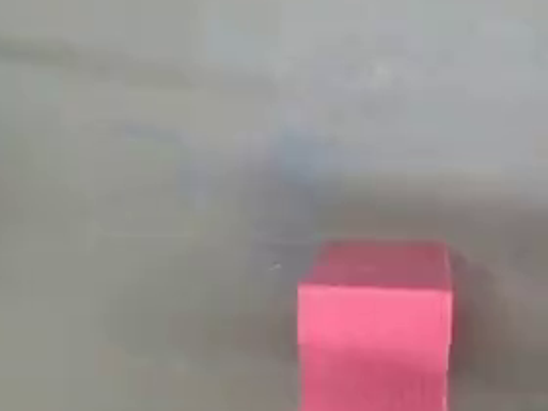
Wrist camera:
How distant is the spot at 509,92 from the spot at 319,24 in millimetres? 108 mm
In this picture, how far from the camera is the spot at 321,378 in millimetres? 302 mm
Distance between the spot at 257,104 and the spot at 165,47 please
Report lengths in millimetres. 59 mm
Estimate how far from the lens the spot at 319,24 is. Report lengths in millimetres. 408 mm
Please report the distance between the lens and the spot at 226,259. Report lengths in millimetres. 431 mm
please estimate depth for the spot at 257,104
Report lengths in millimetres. 419 mm
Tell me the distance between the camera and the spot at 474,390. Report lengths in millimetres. 412 mm
